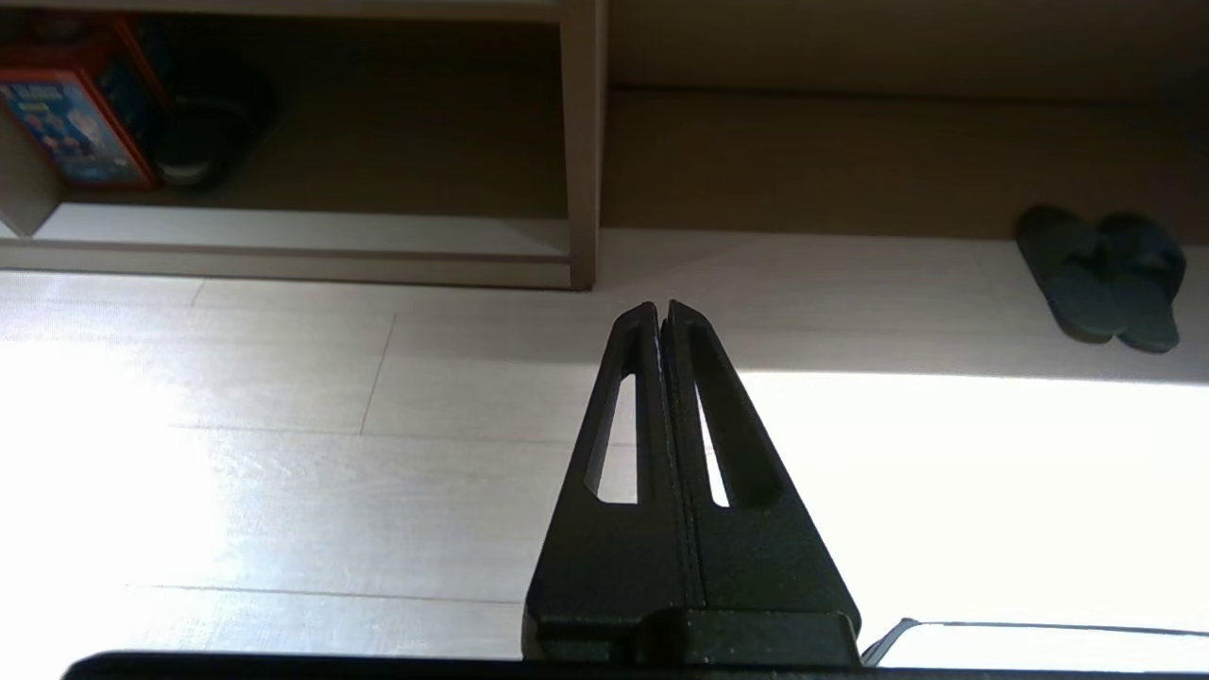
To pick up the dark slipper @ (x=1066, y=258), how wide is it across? 11.7 cm.
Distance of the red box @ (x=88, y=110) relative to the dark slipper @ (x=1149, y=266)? 151.9 cm.
